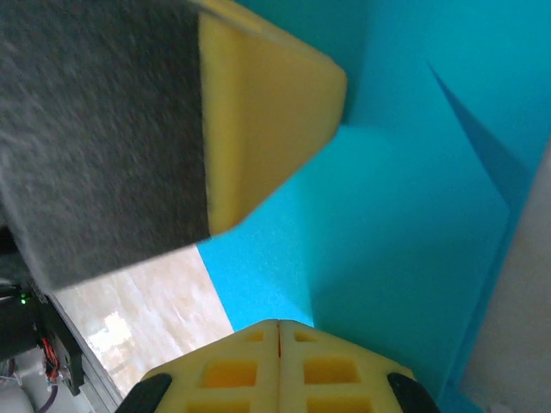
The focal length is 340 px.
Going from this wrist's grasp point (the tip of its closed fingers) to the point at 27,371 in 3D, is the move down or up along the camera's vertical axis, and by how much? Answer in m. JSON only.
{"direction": "down", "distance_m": 0.273}

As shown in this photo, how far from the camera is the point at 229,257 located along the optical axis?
0.405ft

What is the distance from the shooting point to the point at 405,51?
67mm

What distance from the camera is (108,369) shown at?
0.266 m

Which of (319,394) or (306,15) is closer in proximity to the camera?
(319,394)

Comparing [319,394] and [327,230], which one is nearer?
[319,394]

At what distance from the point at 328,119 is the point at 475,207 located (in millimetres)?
34

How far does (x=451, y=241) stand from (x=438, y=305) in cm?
1.5

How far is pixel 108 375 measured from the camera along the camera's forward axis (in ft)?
0.890

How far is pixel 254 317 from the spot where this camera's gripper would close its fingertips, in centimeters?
2.9

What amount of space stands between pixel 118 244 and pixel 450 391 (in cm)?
7.9

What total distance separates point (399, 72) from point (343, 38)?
1.6 cm

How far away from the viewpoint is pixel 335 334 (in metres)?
0.096

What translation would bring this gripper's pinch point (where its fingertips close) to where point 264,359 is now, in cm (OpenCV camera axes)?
(-0.3, -0.5, -2.4)

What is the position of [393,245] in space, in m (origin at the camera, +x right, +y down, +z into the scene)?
(0.027, 0.008, 0.079)

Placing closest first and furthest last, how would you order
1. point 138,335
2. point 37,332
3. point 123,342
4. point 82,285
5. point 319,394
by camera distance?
point 319,394 < point 138,335 < point 123,342 < point 82,285 < point 37,332

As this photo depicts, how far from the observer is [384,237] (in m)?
0.080

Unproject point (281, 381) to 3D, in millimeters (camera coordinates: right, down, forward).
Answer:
(1, 31, 62)

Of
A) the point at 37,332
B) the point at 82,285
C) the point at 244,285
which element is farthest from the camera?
the point at 37,332

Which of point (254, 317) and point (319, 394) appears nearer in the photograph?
point (319, 394)

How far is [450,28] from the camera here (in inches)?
2.41

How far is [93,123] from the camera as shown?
0.046 meters

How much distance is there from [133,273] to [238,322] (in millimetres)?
88

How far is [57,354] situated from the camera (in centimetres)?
35.0

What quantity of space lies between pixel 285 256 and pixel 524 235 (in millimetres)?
61

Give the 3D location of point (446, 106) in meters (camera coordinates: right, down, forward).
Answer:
(0.033, -0.020, 0.065)

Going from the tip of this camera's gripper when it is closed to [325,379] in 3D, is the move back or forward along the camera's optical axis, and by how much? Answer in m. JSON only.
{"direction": "back", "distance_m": 0.021}
